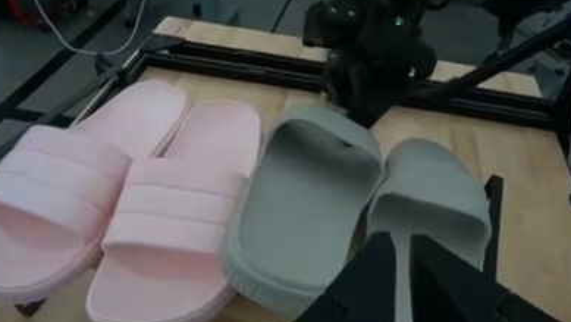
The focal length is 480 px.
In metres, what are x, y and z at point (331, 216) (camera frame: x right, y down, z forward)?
(0.037, 0.044, 0.375)

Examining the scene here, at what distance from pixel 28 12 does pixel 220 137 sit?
2730mm

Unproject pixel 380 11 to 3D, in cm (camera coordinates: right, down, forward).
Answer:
(9.1, -14.1, 44.4)

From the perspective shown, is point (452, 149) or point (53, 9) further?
point (53, 9)

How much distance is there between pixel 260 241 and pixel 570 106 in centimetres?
67.1

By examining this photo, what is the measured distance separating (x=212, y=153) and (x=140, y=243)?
12.8cm

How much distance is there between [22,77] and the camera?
241.2 cm

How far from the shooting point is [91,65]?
2.525 m

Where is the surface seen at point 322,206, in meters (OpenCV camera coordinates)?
(0.030, 0.036, 0.378)

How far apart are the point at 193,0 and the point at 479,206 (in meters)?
3.009

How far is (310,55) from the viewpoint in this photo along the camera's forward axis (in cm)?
92.0

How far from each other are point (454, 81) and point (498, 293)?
789 mm

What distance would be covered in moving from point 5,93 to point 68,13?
798 mm

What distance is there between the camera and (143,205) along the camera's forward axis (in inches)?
14.02

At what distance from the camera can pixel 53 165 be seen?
1.250ft

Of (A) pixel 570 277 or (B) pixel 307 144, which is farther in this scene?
(A) pixel 570 277

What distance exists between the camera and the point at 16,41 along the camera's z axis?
104.57 inches

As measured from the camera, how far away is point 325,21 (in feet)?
1.517

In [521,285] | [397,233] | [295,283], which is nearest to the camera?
[295,283]

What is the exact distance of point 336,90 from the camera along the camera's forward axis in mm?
519

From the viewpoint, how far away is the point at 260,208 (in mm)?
359

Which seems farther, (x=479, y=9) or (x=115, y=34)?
(x=479, y=9)

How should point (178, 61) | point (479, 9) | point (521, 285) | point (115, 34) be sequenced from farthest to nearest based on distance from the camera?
point (479, 9) → point (115, 34) → point (178, 61) → point (521, 285)
